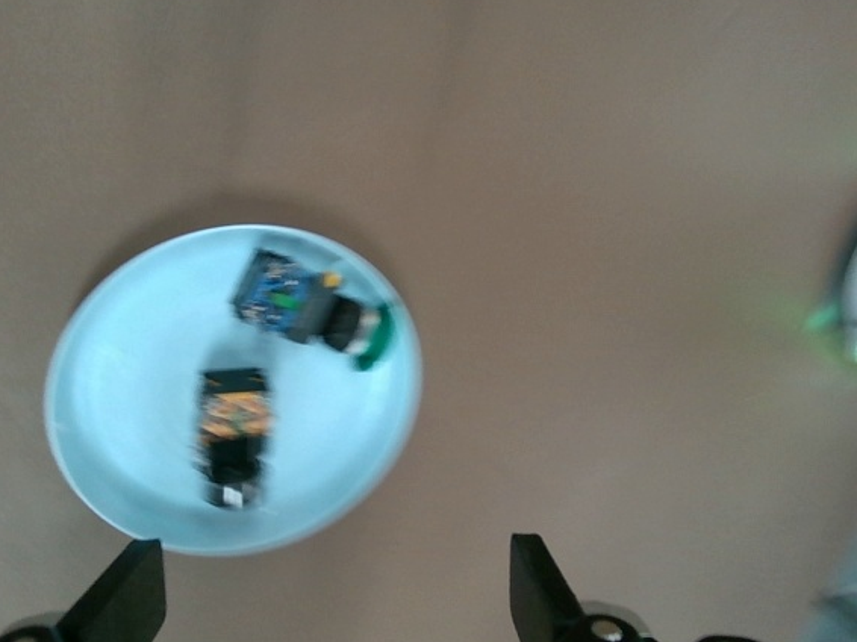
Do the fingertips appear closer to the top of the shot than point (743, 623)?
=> yes
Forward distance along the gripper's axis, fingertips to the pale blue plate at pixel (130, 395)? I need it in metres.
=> 0.134 metres
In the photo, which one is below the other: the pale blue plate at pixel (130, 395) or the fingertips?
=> the fingertips
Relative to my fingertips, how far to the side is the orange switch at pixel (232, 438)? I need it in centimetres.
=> left 6.2 centimetres
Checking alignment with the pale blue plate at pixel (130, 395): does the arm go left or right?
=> left
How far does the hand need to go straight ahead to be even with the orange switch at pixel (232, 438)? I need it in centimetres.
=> 12.8 centimetres
